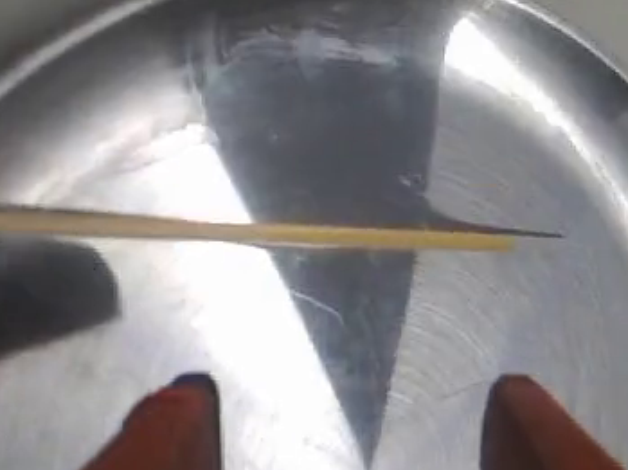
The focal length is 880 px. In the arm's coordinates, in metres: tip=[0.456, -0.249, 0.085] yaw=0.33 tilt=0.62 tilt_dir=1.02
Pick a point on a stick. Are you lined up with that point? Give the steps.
Stick: pixel (171, 229)
Spot straight below the gripper: (174, 355)
Offset right in the picture ≈ -0.001 m
Offset up in the picture ≈ 0.028 m
Picture right, in the arm's axes = (cos(yaw), sin(yaw)) = (cos(0.33), sin(0.33)) = (0.946, 0.324)
Picture up, in the arm's axes = (-sin(yaw), cos(yaw)) = (-0.324, 0.946)
Move = offset right * picture right + offset up * picture up = -0.001 * (0.946, 0.324) + 0.028 * (-0.324, 0.946) = (-0.010, 0.026) m
Goal = tip + move = (0.456, -0.249) + (-0.010, 0.026) = (0.446, -0.223) m
Length of the move = sqrt((-0.010)^2 + 0.026^2) = 0.028 m
Lined up (within 0.02 m)? 0.028 >= 0.02, so no
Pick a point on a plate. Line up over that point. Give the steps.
Plate: pixel (623, 222)
Spot straight below the gripper: (174, 355)
Offset right in the picture ≈ 0.127 m
Offset up in the picture ≈ 0.029 m
Picture right, in the arm's axes = (cos(yaw), sin(yaw)) = (cos(0.33), sin(0.33)) = (0.946, 0.324)
Picture up, in the arm's axes = (-sin(yaw), cos(yaw)) = (-0.324, 0.946)
Move = offset right * picture right + offset up * picture up = 0.127 * (0.946, 0.324) + 0.029 * (-0.324, 0.946) = (0.111, 0.069) m
Goal = tip + move = (0.456, -0.249) + (0.111, 0.069) = (0.567, -0.180) m
Length of the move = sqrt(0.111^2 + 0.069^2) = 0.131 m
Lined up before the move (within 0.02 m)? 0.131 >= 0.02, so no
